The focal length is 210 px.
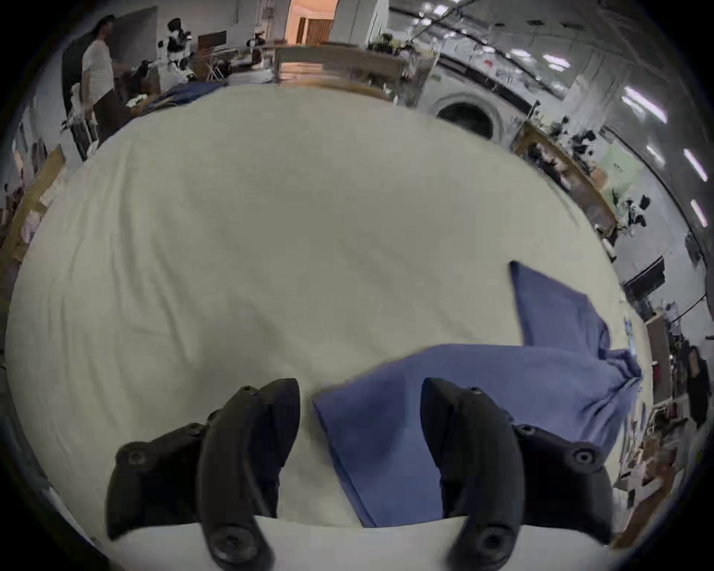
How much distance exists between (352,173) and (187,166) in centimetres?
22.1

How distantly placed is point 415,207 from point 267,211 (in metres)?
0.16

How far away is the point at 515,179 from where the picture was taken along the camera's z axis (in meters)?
0.40

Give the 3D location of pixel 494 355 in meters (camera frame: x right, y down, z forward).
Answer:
(0.119, 0.060, 0.153)

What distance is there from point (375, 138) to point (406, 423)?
0.39 metres

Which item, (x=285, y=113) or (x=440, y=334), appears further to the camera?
(x=285, y=113)

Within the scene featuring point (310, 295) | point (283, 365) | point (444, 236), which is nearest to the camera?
point (283, 365)

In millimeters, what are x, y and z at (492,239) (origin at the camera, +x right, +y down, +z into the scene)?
(175, -60, 235)

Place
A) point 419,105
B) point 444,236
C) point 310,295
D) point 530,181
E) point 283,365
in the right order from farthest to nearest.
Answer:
point 419,105 > point 530,181 > point 444,236 > point 310,295 > point 283,365

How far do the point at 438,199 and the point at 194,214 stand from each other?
27.9cm

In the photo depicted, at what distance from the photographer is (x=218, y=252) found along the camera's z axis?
0.15 metres

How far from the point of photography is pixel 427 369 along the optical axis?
5.50 inches

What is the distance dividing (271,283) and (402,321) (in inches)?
3.99

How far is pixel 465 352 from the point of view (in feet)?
0.49

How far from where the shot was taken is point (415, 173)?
0.27 metres

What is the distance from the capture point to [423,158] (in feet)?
0.99

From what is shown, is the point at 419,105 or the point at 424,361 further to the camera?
the point at 419,105

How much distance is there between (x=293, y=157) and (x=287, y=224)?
0.12 metres

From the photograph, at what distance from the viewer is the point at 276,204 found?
184mm

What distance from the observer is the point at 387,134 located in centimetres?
32.6

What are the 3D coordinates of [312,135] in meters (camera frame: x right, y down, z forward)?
(-0.068, -0.231, 0.268)

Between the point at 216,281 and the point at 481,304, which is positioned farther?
the point at 481,304

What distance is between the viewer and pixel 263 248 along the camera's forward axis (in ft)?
0.52
